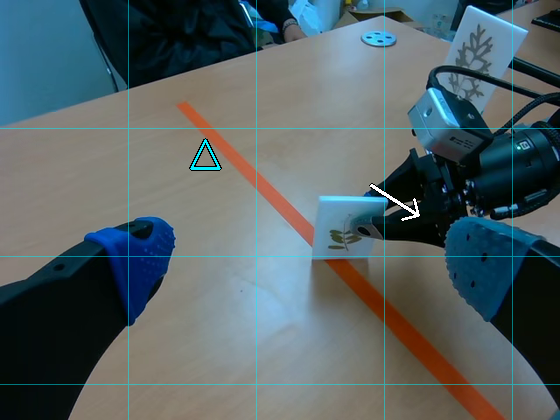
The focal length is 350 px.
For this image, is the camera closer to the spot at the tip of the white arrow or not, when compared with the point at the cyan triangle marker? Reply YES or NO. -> YES
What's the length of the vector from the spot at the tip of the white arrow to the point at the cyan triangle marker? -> About 29.6 cm
